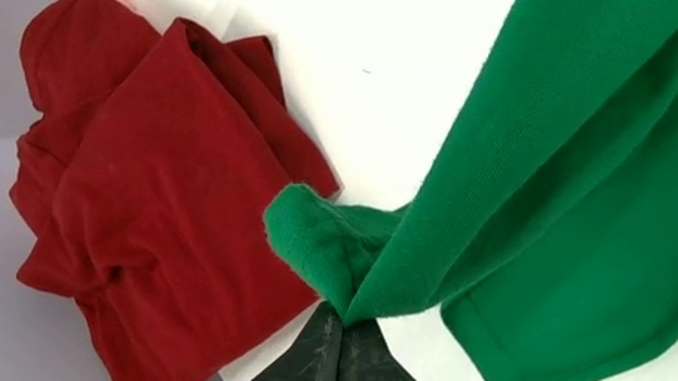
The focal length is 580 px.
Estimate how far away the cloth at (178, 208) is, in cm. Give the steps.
Actual span ≈ 25.7 cm
Opposite edges: (39, 16), (269, 334)
Span in pixels = √((269 − 39)² + (334 − 16)²) = 392 px
Distance from the camera = focal length × actual span ÷ span in pixels = 580 × 25.7 ÷ 392 = 38.0 cm
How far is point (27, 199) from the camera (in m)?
0.45
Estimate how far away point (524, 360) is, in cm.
29.8
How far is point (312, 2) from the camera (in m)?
0.34
